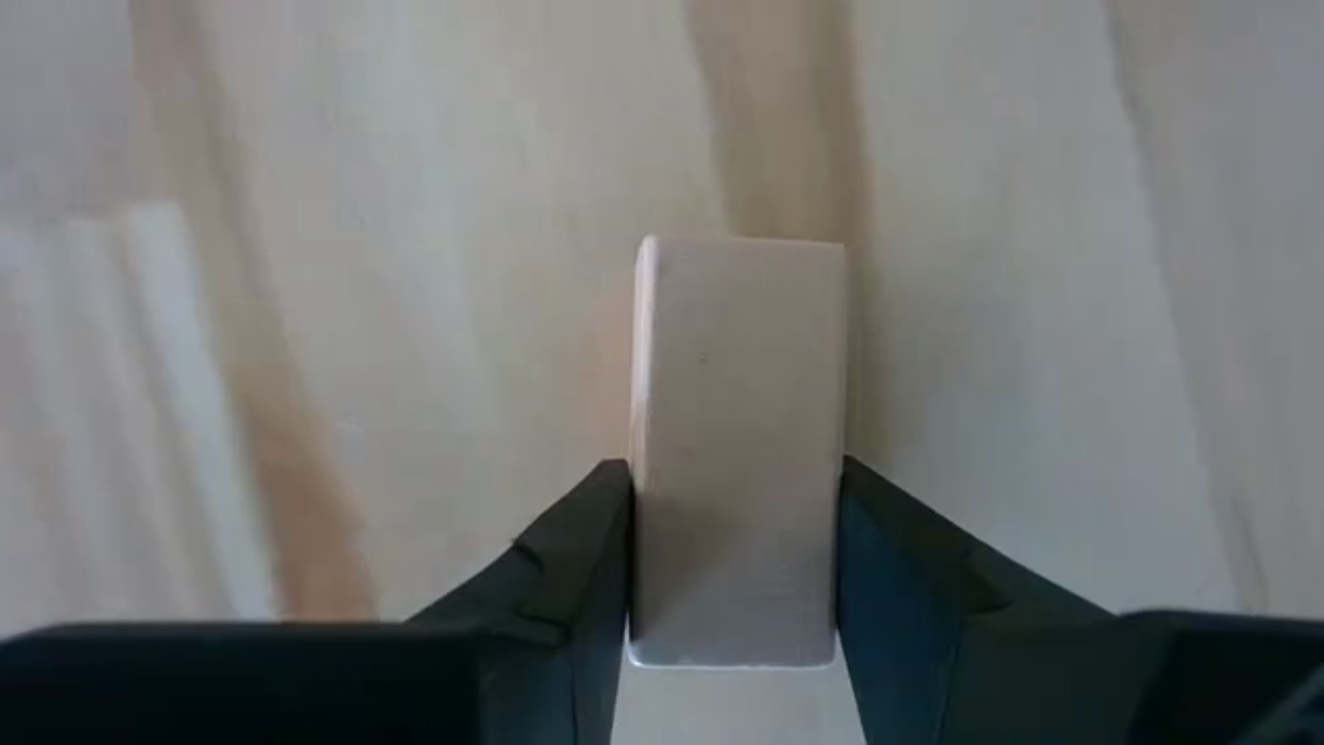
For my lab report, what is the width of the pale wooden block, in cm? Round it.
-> 3 centimetres
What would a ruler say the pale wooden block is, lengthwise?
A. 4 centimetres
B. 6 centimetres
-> B. 6 centimetres
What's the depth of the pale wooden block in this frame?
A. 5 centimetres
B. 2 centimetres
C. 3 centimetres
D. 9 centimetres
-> D. 9 centimetres
